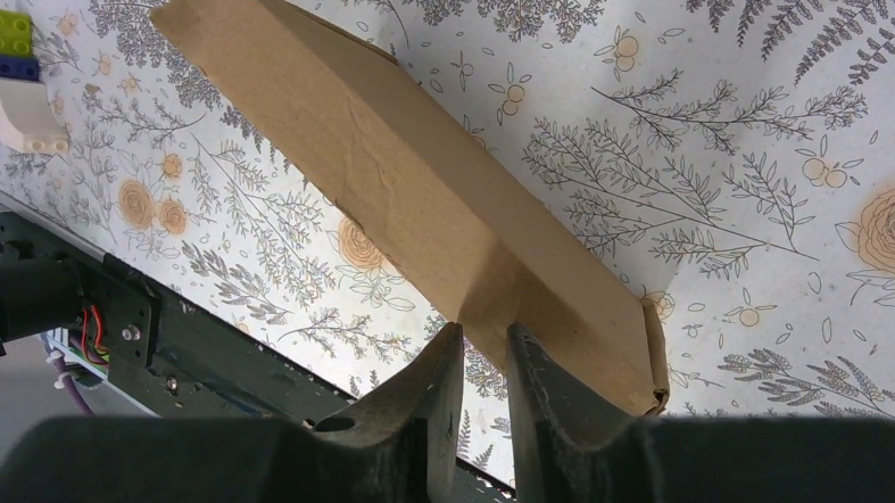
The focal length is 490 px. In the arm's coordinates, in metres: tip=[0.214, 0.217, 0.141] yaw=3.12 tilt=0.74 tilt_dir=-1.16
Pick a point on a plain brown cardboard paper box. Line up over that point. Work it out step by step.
Plain brown cardboard paper box: at (456, 223)
Where the gripper would land: (488, 328)
Offset right in the image ≈ -0.011 m
Offset up in the image ≈ 0.032 m
Image right, in the arm's axes = (cos(yaw), sin(yaw)) = (cos(3.12), sin(3.12)) = (-1.000, 0.022)
Image up, in the arm's axes = (-sin(yaw), cos(yaw)) = (-0.022, -1.000)
Move = offset right × image right + offset up × image up = -0.011 × (-1.000, 0.022) + 0.032 × (-0.022, -1.000) = (0.010, -0.032) m
Goal = tip + move = (0.214, 0.217) + (0.010, -0.032) = (0.224, 0.185) m
Length of the move = √(0.010² + (-0.032)²) = 0.034 m
Lined up already (within 0.02 m)? 0.034 ≥ 0.02, so no
